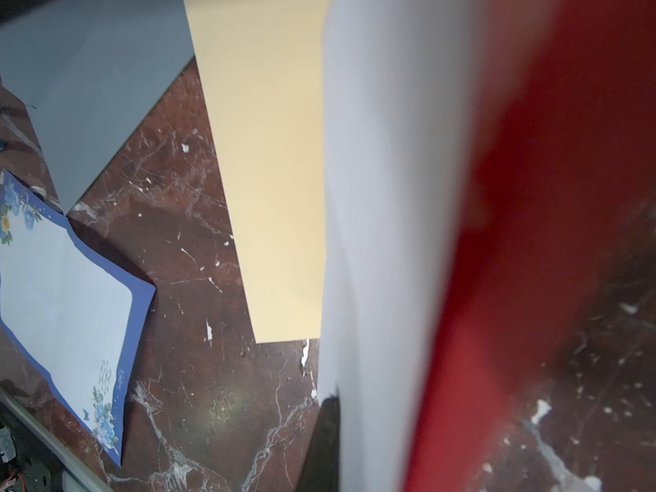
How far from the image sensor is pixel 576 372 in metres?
0.108

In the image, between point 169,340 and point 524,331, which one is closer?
point 524,331

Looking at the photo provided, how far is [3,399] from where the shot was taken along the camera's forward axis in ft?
1.167

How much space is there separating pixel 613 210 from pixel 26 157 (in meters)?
0.436

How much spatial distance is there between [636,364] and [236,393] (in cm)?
19.8

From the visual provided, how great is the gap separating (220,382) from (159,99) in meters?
0.180

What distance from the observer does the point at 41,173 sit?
274mm

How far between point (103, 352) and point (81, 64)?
212mm

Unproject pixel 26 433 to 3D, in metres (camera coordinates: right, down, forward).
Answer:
(-0.328, 0.191, 0.325)

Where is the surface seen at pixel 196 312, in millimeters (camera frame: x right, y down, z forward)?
(-89, 42, 199)

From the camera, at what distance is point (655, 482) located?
100mm

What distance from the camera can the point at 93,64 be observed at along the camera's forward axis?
22.3cm

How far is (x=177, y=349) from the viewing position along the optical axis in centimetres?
21.0

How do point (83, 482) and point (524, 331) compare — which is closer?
point (524, 331)

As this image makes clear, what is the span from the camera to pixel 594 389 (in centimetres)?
10.6

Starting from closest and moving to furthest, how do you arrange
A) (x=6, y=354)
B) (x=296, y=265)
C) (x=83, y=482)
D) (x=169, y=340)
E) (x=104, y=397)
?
(x=296, y=265) → (x=169, y=340) → (x=104, y=397) → (x=83, y=482) → (x=6, y=354)

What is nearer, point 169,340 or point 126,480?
point 169,340

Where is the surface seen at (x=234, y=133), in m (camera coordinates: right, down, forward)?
(-0.054, -0.061, 0.170)

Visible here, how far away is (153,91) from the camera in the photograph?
0.197m

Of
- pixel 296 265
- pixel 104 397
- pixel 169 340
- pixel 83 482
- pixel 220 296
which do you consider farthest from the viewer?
pixel 83 482

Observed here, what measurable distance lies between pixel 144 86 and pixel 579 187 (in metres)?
0.252

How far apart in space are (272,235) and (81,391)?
0.249 metres

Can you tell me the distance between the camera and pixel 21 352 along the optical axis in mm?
328
